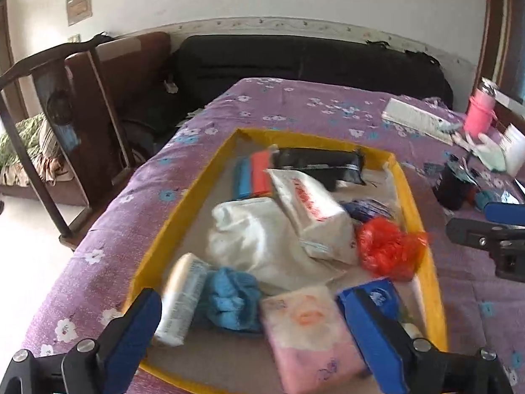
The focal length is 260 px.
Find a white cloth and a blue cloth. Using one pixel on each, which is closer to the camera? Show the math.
White cloth: at (255, 240), depth ≈ 20.9 cm
Blue cloth: at (230, 303), depth ≈ 15.9 cm
Compare the depths: 15.9 < 20.9
Answer: blue cloth
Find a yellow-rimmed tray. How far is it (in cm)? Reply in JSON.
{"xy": [159, 242], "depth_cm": 19.6}
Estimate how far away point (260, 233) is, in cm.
20.9
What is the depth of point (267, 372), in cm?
15.8
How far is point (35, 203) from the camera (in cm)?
141.8
